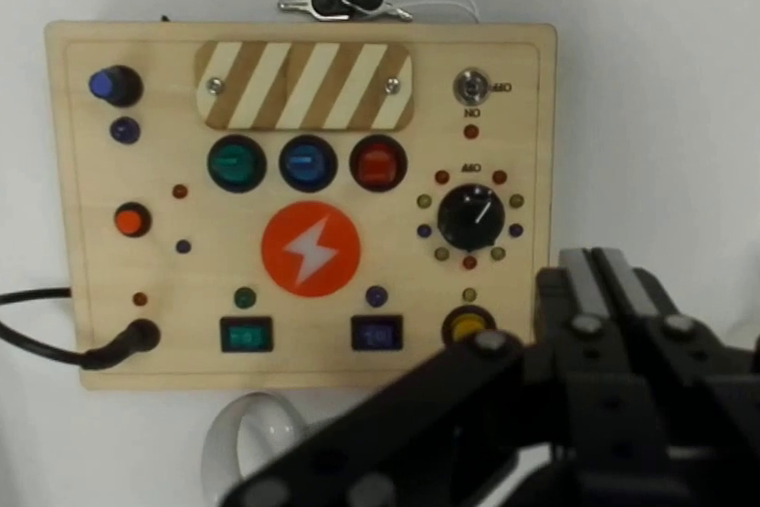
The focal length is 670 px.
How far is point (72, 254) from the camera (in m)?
0.274
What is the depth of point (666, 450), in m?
0.088
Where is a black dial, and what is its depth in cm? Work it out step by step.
Position in the image: (471, 216)
Opposite edges: (438, 218), (504, 218)
Span in the image = 504 − 438 = 66 px
Actual span ≈ 2.6 cm
Distance = focal length × actual span / span in the image = 670 × 2.6 / 66 = 26.4 cm
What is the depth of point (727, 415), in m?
0.097
